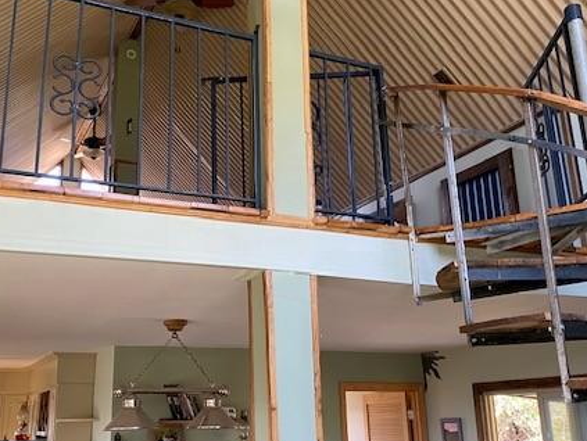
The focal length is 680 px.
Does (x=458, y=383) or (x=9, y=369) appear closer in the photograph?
(x=458, y=383)

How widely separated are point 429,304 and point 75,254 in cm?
222

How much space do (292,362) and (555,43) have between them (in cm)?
203

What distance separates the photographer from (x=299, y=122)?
11.4 feet

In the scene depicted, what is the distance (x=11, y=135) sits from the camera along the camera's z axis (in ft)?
24.3

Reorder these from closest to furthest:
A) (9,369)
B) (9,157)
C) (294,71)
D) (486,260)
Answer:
(486,260)
(294,71)
(9,157)
(9,369)

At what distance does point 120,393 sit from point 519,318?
392 centimetres

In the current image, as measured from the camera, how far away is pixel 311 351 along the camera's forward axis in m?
3.12

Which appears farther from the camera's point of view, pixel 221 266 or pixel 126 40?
pixel 126 40

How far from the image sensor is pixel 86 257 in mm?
2812

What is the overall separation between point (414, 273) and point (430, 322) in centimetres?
156

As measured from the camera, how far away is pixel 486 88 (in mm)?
2991

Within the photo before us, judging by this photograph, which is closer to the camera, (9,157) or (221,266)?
(221,266)

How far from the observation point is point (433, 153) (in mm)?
5930

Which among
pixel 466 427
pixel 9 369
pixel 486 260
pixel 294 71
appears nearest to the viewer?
pixel 486 260

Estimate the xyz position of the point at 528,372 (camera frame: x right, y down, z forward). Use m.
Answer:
(1.99, 1.30, 5.92)

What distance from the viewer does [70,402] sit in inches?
254

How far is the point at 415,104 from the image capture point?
18.8ft

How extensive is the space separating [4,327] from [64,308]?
111 centimetres

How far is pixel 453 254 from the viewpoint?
3630 mm

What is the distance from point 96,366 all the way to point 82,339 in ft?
3.82

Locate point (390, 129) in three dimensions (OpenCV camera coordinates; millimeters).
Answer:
(859, -808, 6089)

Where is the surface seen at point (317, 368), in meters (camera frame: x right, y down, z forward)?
(0.11, 0.67, 3.11)
